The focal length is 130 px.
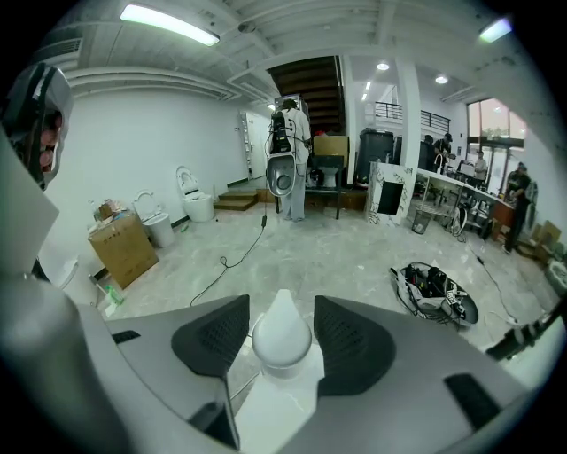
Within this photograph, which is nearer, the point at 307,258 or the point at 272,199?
the point at 307,258

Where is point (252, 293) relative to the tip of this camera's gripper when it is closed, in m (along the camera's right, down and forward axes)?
(-0.210, 0.424, 0.784)

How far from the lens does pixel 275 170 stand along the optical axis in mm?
1498

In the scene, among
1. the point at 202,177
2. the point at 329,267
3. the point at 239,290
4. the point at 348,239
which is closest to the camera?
the point at 239,290

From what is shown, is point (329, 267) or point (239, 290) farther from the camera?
point (329, 267)

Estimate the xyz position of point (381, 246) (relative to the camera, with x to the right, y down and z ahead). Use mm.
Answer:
(1074, 204, 1240)

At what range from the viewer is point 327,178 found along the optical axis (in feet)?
7.508

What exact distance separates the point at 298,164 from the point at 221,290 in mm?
1502

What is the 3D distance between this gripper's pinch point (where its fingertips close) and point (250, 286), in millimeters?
953

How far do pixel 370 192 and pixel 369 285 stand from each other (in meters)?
1.374

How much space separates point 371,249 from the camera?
3.972 feet

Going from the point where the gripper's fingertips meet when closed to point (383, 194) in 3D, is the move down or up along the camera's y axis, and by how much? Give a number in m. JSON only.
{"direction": "up", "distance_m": 0.475}

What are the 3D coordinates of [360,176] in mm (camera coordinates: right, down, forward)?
(1391, -908, 2099)

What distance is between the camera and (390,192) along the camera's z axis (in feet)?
4.555

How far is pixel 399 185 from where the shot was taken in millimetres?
1297

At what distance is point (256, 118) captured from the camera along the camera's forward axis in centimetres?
353.9

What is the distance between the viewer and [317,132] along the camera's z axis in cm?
198.9

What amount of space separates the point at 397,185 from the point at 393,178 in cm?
10.4

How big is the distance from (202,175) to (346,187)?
286.2 centimetres

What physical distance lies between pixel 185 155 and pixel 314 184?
2503mm

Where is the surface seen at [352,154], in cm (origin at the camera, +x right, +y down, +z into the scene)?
(112.0, -117.4, 183.7)

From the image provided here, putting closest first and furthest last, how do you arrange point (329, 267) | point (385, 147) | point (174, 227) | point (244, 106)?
point (329, 267)
point (385, 147)
point (174, 227)
point (244, 106)

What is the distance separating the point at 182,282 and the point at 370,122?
13.916 ft

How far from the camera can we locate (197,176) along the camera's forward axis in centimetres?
230.2

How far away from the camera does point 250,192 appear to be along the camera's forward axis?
2821mm

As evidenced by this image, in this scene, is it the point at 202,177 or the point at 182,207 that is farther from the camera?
the point at 202,177

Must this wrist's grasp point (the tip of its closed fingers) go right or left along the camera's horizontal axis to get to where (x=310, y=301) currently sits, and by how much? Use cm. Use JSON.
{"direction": "right", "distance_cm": 19.0}
